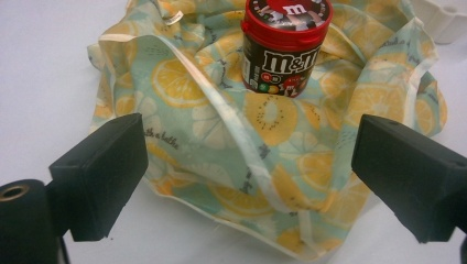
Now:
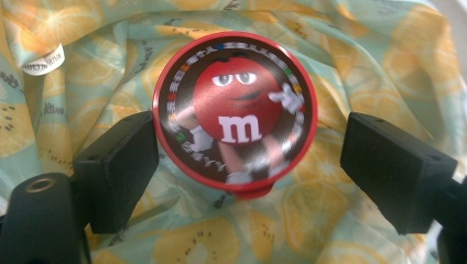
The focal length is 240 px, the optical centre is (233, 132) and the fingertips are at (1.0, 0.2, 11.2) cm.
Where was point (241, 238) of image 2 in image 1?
[297, 107]
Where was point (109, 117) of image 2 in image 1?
[197, 61]
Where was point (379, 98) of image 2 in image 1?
[366, 26]
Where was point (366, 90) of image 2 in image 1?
[357, 26]
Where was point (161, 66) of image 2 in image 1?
[224, 39]
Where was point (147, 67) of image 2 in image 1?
[215, 41]
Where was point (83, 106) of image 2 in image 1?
[186, 48]
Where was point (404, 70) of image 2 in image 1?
[377, 11]
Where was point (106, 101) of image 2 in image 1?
[195, 51]
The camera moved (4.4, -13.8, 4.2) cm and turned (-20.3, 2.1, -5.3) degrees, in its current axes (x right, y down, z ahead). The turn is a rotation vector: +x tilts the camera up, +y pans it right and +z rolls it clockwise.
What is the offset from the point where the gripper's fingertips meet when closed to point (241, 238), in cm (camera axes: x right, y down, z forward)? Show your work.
Match in image 1: (297, 107)
Lens distortion: small
Without the rotation = (297, 107) rotated by (20.3, -2.1, 5.3) degrees = (300, 21)
Parallax in y = 21 - 238 = -217 px
Pixels from centre = 21 - 132 = -111 px
Depth = (focal length × move down - pixels from centre × move ahead) / parallax = (240 × (-13.8) - (-111) × 4.2) / (-217) = (-3312 - (-466.2)) / (-217) = -2845.8 / (-217) = 13.1 cm
Right of the camera = (x - centre x) × depth / focal length = (241 - 233) × 13.1 / 240 = 0.4 cm
Down from the camera = (y - centre y) × depth / focal length = (238 - 132) × 13.1 / 240 = 5.8 cm
From the fingertips = (right, down, depth) - fingertips = (0.4, 5.8, 13.1) - (1.0, 0.2, 11.2) = (-0.6, 5.6, 1.9) cm
Is that point where the fingertips would close? no
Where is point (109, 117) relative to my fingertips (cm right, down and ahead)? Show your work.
Match in image 1: (197, 61)
Lens distortion: small
Without the rotation = (197, 61) rotated by (20.3, -2.1, 5.3) degrees = (192, -53)
Parallax in y = -53 - 117 = -170 px
Pixels from centre = -53 - 132 = -185 px
Depth = (focal length × move down - pixels from centre × move ahead) / parallax = (240 × (-13.8) - (-185) × 4.2) / (-170) = (-3312 - (-777)) / (-170) = -2535 / (-170) = 14.9 cm
Right of the camera = (x - centre x) × depth / focal length = (109 - 233) × 14.9 / 240 = -7.7 cm
Down from the camera = (y - centre y) × depth / focal length = (117 - 132) × 14.9 / 240 = -0.9 cm
From the fingertips = (right, down, depth) - fingertips = (-7.7, -0.9, 14.9) - (1.0, 0.2, 11.2) = (-8.7, -1.1, 3.7) cm
Is that point where the fingertips would close? no
